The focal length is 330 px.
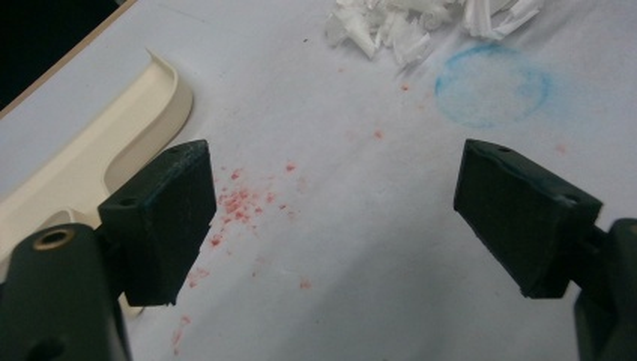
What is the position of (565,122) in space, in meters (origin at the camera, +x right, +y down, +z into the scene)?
(0.095, -0.022, 0.125)

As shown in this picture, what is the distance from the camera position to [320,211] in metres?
0.14

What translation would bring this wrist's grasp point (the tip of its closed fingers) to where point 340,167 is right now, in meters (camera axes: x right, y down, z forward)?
(0.005, -0.001, 0.044)

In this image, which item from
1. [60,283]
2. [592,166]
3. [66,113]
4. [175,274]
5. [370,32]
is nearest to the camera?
[60,283]

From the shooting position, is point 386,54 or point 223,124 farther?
point 223,124

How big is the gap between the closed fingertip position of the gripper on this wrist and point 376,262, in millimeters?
43

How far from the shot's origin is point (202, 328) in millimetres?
137

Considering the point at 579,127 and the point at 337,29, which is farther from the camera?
the point at 337,29

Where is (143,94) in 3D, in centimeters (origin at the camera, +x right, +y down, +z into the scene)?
(-13.5, -6.7, 24.9)

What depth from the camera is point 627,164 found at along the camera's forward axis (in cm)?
11.0

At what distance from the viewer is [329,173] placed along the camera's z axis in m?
0.15

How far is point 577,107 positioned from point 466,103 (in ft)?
0.13

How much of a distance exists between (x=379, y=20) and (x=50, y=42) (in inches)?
66.78

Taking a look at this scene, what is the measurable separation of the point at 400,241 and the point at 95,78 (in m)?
0.32

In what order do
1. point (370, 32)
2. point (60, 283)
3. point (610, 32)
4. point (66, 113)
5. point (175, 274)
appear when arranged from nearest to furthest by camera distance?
point (60, 283) → point (175, 274) → point (610, 32) → point (370, 32) → point (66, 113)

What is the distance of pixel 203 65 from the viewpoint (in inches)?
9.51

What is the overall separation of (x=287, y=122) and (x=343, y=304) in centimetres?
10.0

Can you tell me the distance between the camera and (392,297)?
117 mm

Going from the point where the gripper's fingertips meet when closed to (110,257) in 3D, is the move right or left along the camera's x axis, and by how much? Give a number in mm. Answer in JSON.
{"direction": "left", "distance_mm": 48}

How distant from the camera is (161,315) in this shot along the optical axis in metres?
0.15

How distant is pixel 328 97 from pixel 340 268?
0.09 meters

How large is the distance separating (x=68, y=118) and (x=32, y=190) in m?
0.07

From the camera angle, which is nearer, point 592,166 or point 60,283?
point 60,283

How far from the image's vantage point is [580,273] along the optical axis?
0.07 meters

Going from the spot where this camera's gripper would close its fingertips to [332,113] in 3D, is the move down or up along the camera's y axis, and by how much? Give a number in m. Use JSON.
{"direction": "up", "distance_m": 0.030}

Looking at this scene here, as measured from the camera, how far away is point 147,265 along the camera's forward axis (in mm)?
72

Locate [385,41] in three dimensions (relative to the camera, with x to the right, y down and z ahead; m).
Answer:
(0.037, -0.078, 0.182)
